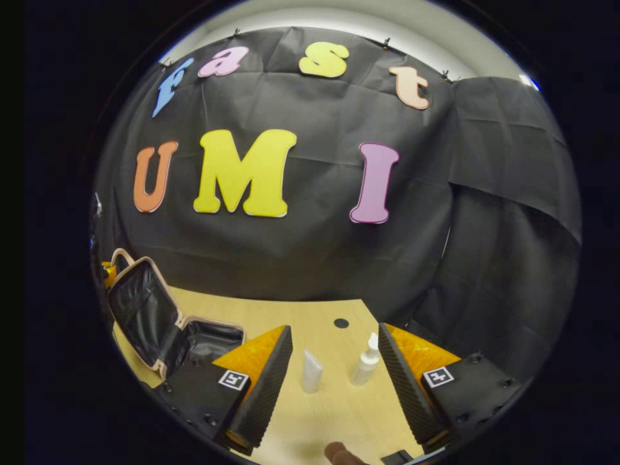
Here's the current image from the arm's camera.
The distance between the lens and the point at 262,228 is 724 millimeters.
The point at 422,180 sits 773 millimeters from the camera.
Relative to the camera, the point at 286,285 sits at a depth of 789 millimeters.
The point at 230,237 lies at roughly 707 millimeters from the camera.
